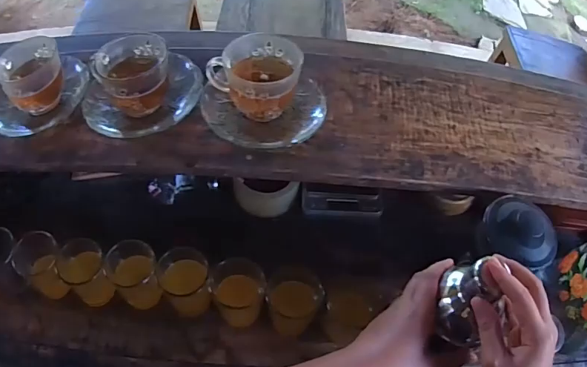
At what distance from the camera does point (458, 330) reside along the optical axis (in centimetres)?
38.6

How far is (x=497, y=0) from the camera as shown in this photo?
8.760 feet

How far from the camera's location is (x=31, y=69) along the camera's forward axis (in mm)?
506

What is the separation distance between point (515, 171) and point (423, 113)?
0.431 ft

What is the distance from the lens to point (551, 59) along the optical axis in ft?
3.577

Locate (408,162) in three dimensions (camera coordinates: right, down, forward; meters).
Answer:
(0.126, -0.024, 0.491)

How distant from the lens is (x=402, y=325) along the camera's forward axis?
1.233 ft

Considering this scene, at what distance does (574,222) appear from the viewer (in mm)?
655

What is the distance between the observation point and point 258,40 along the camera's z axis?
48.0cm

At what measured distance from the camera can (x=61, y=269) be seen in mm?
485

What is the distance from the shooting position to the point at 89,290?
50.4 centimetres

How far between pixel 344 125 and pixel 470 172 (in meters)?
0.152

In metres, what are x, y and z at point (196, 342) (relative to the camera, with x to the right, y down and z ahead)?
(-0.114, 0.184, 0.501)

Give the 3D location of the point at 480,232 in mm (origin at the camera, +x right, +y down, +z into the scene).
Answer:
(198, 49, 455)
